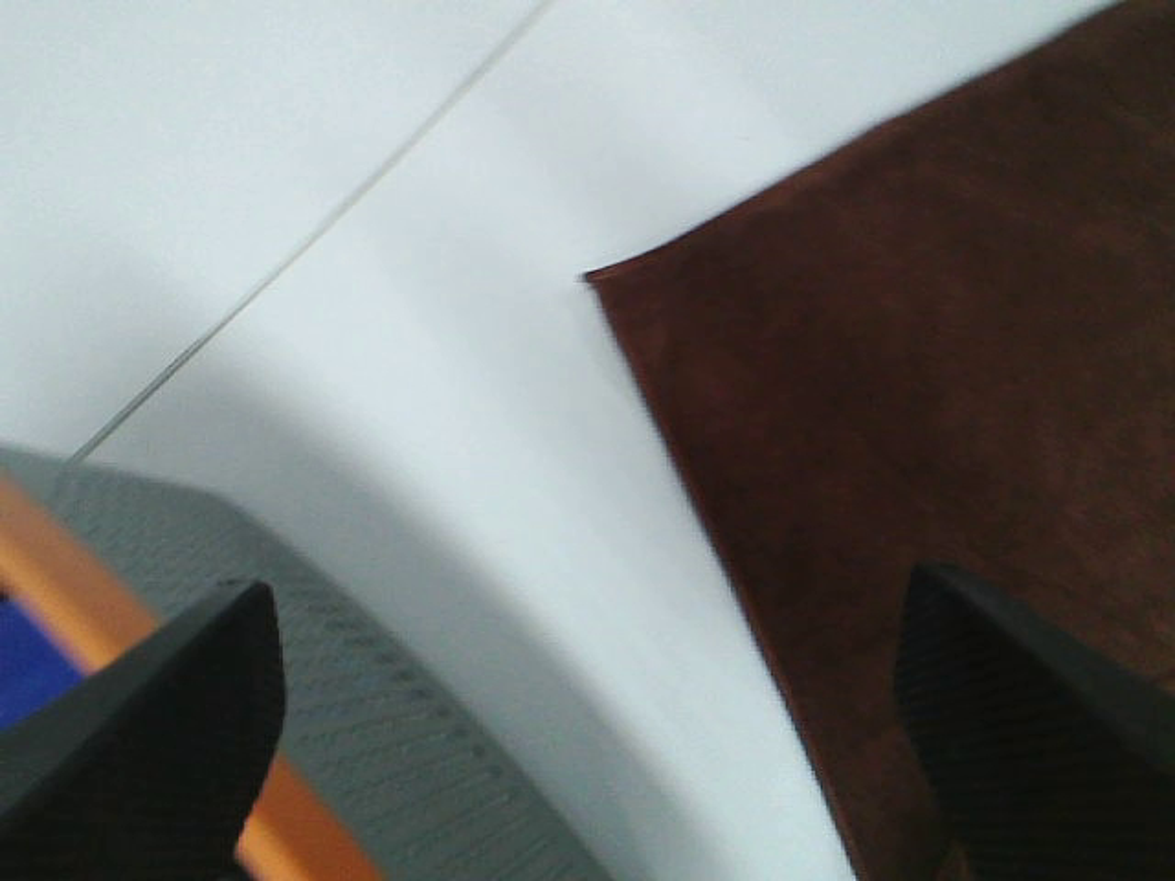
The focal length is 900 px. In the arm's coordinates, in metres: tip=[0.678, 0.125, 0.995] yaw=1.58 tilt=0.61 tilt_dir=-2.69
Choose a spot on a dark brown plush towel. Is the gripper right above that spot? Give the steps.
Dark brown plush towel: at (904, 362)
Going straight down, the gripper lands at: (755, 591)
Gap right in the image: about 0.062 m
Gap up in the image: about 0.094 m
Image right, in the arm's axes = (cos(yaw), sin(yaw)) = (cos(1.58), sin(1.58)) = (-0.009, 1.000)
Image up, in the arm's axes = (-sin(yaw), cos(yaw)) = (-1.000, -0.009)
Move = gap right * image right + gap up * image up = 0.062 * (-0.009, 1.000) + 0.094 * (-1.000, -0.009) = (-0.095, 0.061) m
New position = tip + move = (0.678, 0.125) + (-0.095, 0.061) = (0.583, 0.186) m
Length of the move = sqrt((-0.095)^2 + 0.061^2) = 0.113 m
Lined up (within 0.02 m)? 0.113 >= 0.02, so no
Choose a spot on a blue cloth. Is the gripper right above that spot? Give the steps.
Blue cloth: at (39, 674)
Going straight down, the gripper lands at: (755, 591)
Gap right in the image: about -0.296 m
Gap up in the image: about -0.038 m
Image right, in the arm's axes = (cos(yaw), sin(yaw)) = (cos(1.58), sin(1.58)) = (-0.009, 1.000)
Image up, in the arm's axes = (-sin(yaw), cos(yaw)) = (-1.000, -0.009)
Move = gap right * image right + gap up * image up = -0.296 * (-0.009, 1.000) + (-0.038) * (-1.000, -0.009) = (0.041, -0.296) m
New position = tip + move = (0.678, 0.125) + (0.041, -0.296) = (0.719, -0.171) m
Length of the move = sqrt(0.041^2 + (-0.296)^2) = 0.299 m
Lined up (within 0.02 m)? 0.299 >= 0.02, so no
